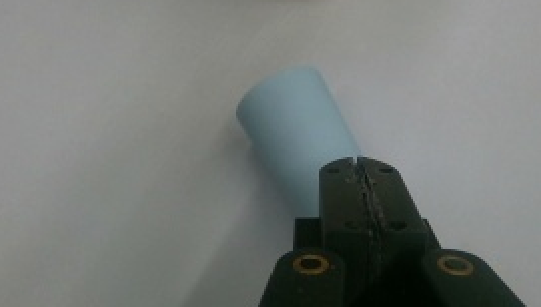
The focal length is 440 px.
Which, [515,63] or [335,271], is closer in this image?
[335,271]

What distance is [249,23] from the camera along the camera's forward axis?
0.178 meters

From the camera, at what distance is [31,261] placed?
151 millimetres

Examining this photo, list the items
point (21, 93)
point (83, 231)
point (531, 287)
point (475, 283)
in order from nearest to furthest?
point (475, 283) < point (531, 287) < point (83, 231) < point (21, 93)

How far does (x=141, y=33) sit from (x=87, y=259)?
0.089 meters

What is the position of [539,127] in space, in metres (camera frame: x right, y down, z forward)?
(0.098, -0.010, 0.148)

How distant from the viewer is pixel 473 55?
16.2cm

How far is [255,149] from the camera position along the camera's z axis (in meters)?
0.156

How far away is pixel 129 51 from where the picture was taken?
0.179 m

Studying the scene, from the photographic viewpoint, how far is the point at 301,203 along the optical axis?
0.425ft

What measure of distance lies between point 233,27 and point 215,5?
0.014 metres

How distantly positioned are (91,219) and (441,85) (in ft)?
0.440

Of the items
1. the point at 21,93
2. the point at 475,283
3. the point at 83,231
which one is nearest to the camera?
the point at 475,283

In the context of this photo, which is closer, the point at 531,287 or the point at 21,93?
the point at 531,287

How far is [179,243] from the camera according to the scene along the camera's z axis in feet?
0.484

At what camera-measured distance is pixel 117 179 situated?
15.9 centimetres

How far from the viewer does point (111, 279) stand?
0.146 metres

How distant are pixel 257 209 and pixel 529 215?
92mm

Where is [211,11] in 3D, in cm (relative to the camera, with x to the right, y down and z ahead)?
(-2.3, -5.8, 18.2)

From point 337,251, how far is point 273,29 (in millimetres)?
121

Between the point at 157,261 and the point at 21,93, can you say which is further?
the point at 21,93

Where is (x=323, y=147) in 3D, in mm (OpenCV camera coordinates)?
(17, -2, 133)

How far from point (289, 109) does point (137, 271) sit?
7.3 cm
